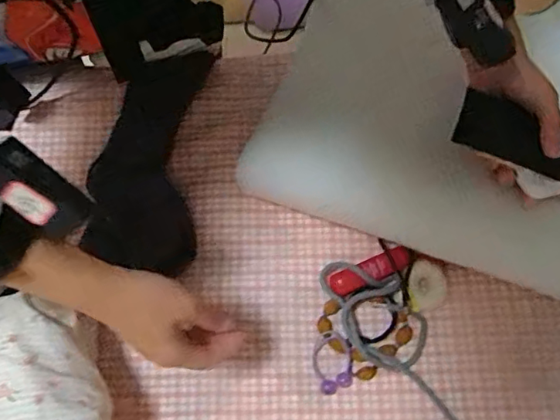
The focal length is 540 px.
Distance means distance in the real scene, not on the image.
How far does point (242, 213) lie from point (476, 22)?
313 millimetres

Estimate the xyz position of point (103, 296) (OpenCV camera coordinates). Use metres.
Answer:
(-0.123, 0.060, 0.390)

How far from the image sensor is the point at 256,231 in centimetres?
60.0

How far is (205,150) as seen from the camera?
62.5 centimetres

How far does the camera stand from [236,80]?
65.6 centimetres

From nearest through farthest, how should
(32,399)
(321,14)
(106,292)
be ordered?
(106,292)
(32,399)
(321,14)

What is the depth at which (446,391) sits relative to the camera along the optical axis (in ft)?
1.739

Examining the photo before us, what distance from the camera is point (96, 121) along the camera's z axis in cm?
65.2

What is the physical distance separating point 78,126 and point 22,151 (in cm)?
31.8

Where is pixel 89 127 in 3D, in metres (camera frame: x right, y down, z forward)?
(-0.222, -0.097, 0.653)

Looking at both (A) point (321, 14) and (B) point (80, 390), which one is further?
(A) point (321, 14)

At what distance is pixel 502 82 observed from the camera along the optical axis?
18.21 inches

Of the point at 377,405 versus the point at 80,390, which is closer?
the point at 80,390

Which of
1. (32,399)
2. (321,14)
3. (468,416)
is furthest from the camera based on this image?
(321,14)

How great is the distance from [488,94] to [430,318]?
0.766 ft

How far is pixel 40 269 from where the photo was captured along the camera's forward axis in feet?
1.204

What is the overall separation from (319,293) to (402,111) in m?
0.230

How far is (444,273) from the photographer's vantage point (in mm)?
568

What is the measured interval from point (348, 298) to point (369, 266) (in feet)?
0.129

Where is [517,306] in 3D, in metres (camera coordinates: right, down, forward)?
(0.244, 0.100, 0.542)

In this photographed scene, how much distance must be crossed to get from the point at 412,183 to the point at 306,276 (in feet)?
0.530

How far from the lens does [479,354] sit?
0.537 m

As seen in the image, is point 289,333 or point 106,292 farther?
point 289,333
